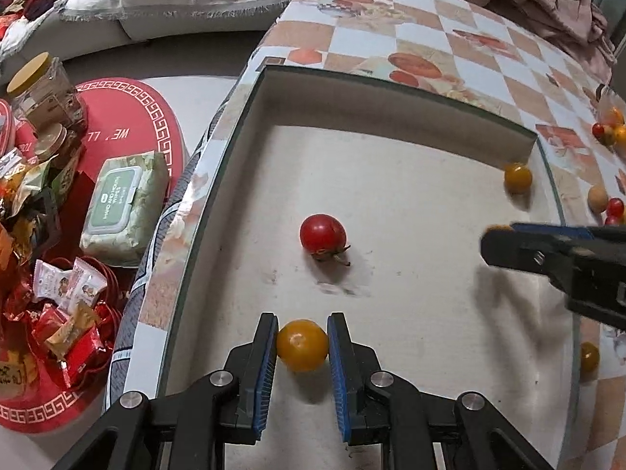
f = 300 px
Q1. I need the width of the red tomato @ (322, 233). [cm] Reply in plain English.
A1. Looks like 2.4 cm.

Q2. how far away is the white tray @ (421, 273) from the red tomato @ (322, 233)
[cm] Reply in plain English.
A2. ~6.1 cm

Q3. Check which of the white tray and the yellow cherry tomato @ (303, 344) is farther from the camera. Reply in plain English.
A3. The white tray is further away.

